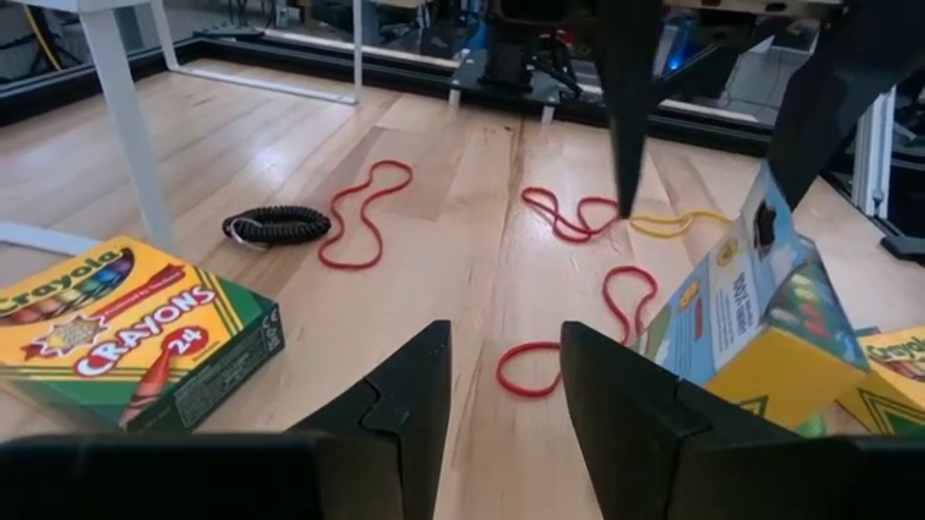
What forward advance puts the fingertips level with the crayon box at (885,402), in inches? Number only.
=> 3.3
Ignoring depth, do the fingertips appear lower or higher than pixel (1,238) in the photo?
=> lower
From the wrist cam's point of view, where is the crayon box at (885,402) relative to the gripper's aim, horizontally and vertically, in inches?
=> right: 7.2, then down: 3.1
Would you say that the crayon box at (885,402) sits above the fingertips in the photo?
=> no
